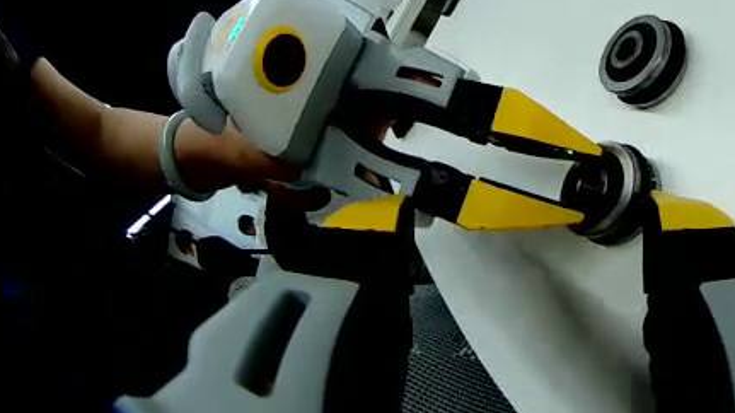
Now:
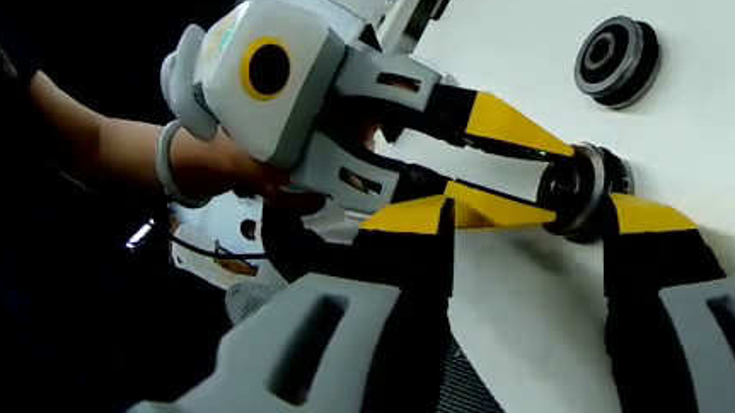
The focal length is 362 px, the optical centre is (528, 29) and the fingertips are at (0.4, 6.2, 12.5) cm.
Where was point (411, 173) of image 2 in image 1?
[433, 171]
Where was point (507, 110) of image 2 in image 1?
[534, 107]
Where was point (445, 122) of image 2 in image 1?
[468, 118]
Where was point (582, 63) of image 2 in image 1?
[607, 62]
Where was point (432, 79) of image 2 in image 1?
[455, 74]
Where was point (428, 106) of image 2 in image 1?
[451, 102]
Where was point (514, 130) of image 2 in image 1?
[541, 128]
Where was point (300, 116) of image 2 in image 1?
[315, 110]
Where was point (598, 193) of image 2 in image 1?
[628, 193]
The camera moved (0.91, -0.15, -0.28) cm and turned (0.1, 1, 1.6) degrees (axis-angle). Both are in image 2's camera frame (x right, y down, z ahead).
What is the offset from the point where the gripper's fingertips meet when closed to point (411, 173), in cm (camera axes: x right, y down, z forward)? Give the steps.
Match in image 1: (433, 171)
Lens distortion: too large to triangulate
Estimated depth: about 13.9 cm
Right of the camera: about -4.9 cm
Down from the camera: about 6.1 cm
From the fingertips = (right, down, depth) - fingertips = (-4.9, 6.1, 13.9) - (0.4, 6.2, 12.5) = (-5.3, -0.1, 1.4) cm
Would closing now pinch that exact spot? no
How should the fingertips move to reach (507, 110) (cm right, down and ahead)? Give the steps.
Match in image 1: (534, 107)
Lens distortion: small
Corrected for the turn = (534, 107) rotated by (-0.1, -1, -1.6) degrees = (530, 108)
Shift in x = 530 - 507 = 23 px
Pixels from centre = 530 - 528 = 2 px
Depth = (focal length * move right - pixels from centre * move ahead) / shift = (362 * 0.91 - 2 * (-0.28)) / 23 = (329.42 - (-0.56)) / 23 = 329.98 / 23 = 14.3 cm
Right of the camera = (x - centre x) * depth / focal length = (507 - 528) * 14.3 / 362 = -0.8 cm
Down from the camera = (y - centre y) * depth / focal length = (110 - 29) * 14.3 / 362 = 3.2 cm
From the fingertips = (right, down, depth) - fingertips = (-0.8, 3.2, 14.3) - (0.4, 6.2, 12.5) = (-1.2, -3.0, 1.8) cm
Would closing now pinch that exact spot? no
